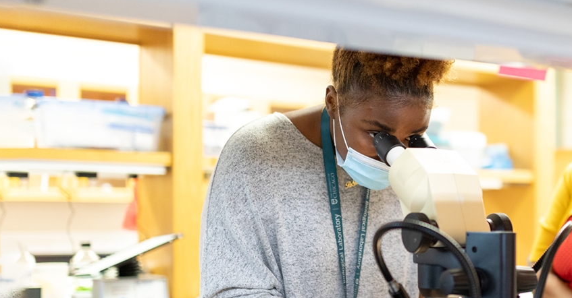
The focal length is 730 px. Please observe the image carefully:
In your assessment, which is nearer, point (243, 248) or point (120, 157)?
point (243, 248)

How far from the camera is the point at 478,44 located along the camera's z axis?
0.75 metres

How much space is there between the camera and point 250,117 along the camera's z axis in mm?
3515

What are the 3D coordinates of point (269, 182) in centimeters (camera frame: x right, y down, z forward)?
(-3, 6, 139)

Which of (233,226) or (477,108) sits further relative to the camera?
(477,108)

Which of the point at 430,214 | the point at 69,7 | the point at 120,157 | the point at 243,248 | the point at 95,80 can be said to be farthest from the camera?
the point at 95,80

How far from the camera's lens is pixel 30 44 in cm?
328

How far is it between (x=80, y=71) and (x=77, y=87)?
84 mm

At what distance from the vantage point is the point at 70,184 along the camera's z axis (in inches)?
128

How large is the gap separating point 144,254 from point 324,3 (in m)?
2.64

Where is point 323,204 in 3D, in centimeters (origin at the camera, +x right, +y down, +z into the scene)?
(7, 11, 143)

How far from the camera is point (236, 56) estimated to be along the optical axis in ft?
11.3

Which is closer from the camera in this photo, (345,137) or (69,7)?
(69,7)

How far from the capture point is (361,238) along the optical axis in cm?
144

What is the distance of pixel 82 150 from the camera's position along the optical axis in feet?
9.20

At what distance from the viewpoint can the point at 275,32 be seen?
0.67 metres

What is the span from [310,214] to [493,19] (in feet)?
2.47

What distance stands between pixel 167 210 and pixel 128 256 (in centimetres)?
45

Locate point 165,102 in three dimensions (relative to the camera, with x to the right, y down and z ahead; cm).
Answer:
(-52, -20, 311)

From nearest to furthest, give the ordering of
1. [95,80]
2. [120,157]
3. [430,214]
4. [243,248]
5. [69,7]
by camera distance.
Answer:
1. [69,7]
2. [430,214]
3. [243,248]
4. [120,157]
5. [95,80]

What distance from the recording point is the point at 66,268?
2873mm

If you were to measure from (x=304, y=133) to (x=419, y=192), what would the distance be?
519mm

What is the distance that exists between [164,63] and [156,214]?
2.16 feet
